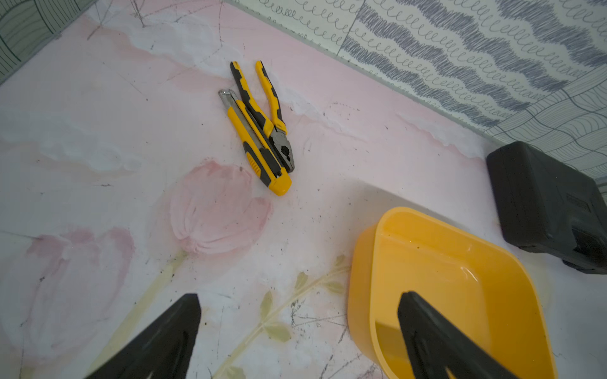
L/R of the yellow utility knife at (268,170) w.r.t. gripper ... left
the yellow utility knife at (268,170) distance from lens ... 0.264 metres
